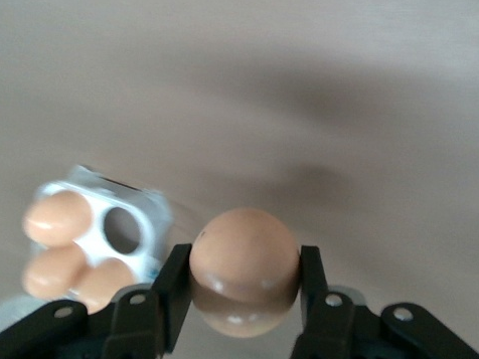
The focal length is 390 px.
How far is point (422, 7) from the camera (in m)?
0.250
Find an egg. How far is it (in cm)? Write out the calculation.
Pixel: (244, 268)
Endpoints: (244, 208), (244, 337)
Span in the image = 337 - 208 = 129 px
True span ~ 4.5 cm
Depth = focal length * true span / span in the image = 390 * 4.5 / 129 = 13.6 cm
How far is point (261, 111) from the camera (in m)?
0.288
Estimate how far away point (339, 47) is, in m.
0.267
